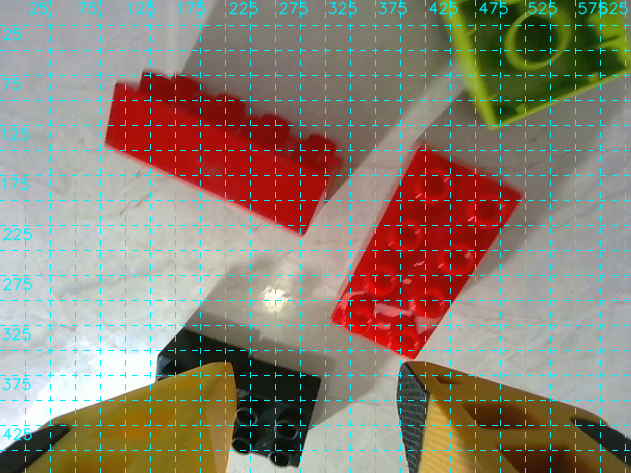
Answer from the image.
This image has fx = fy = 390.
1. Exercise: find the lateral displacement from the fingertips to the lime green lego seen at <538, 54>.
right: 0.053 m
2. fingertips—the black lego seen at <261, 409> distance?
0.068 m
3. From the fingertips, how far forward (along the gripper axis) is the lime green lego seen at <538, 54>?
0.035 m
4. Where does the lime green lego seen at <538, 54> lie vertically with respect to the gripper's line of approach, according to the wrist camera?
up: 0.071 m
